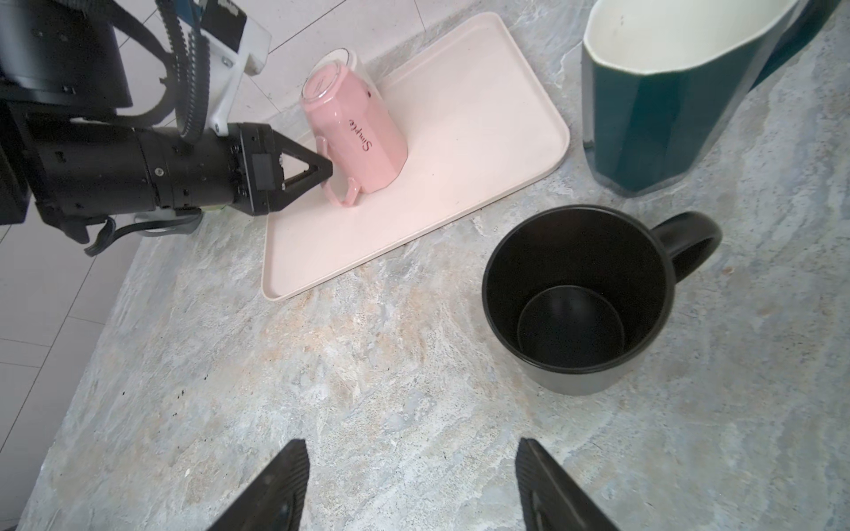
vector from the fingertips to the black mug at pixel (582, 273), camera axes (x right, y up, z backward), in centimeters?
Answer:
[11.8, 5.6, -11.1]
